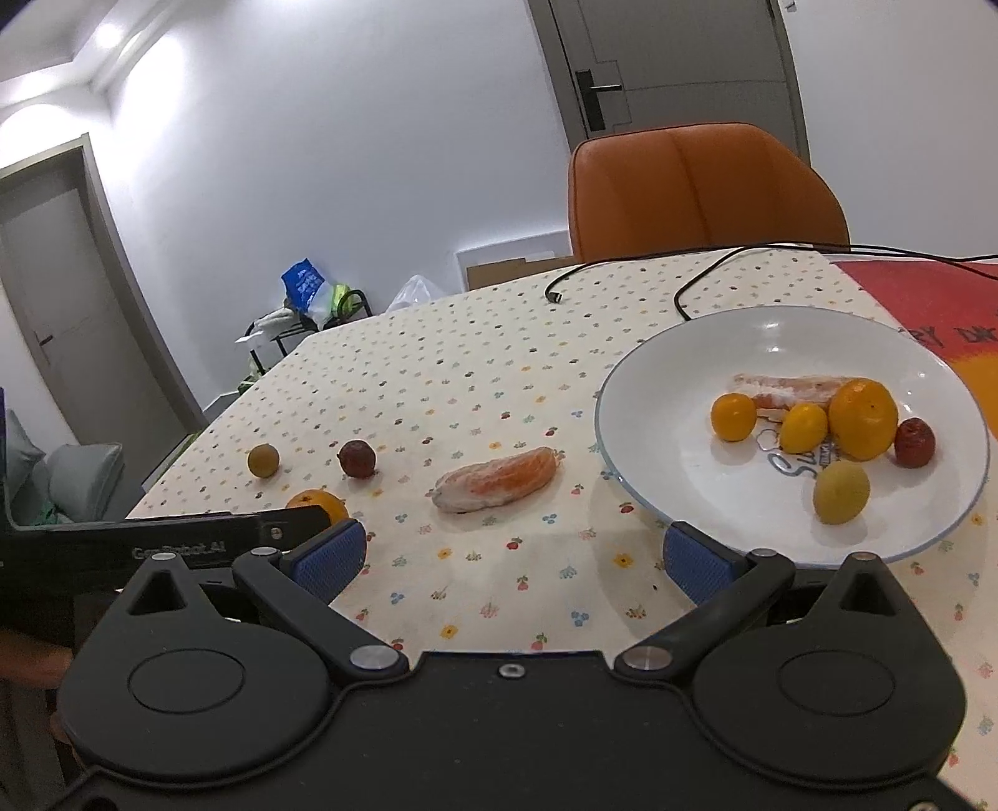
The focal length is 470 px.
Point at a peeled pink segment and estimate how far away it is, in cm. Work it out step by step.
Position in the image: (497, 483)
Opposite edges: (431, 498), (557, 467)
Apparent span = √((557 - 431)² + (498 - 467)²) = 130 px
True span ≈ 7.0 cm
Depth = focal length × true span / apparent span = 470 × 7.0 / 130 = 25.3 cm
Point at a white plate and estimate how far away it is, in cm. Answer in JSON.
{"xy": [743, 494], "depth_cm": 20.0}
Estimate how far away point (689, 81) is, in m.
1.23
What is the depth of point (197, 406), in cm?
239.3
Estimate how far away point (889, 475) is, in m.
0.17
